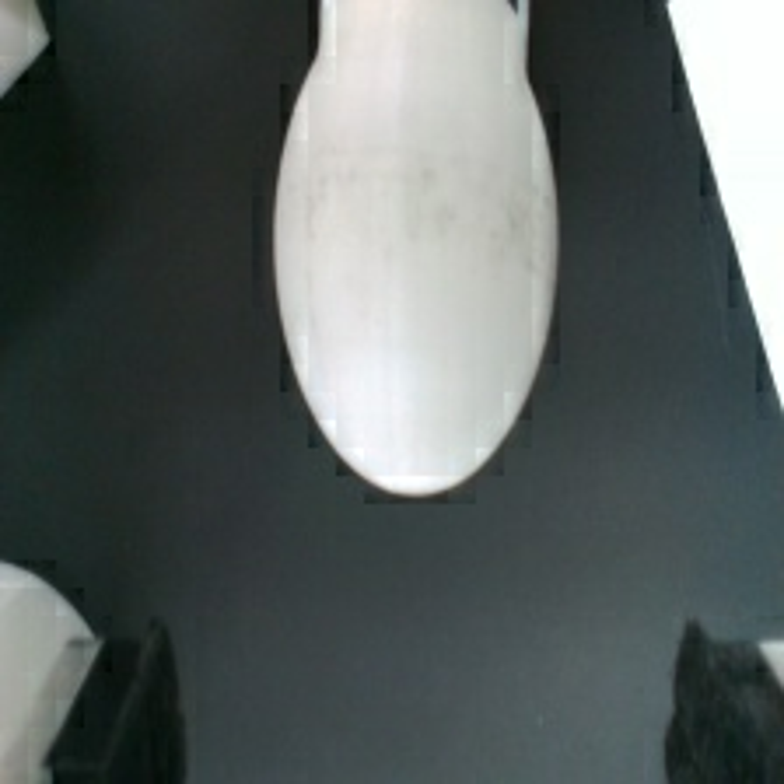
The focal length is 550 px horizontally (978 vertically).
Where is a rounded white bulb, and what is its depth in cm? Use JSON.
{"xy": [421, 264], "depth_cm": 9.3}
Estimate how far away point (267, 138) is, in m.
0.150
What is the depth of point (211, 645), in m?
0.158
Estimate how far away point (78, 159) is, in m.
0.149
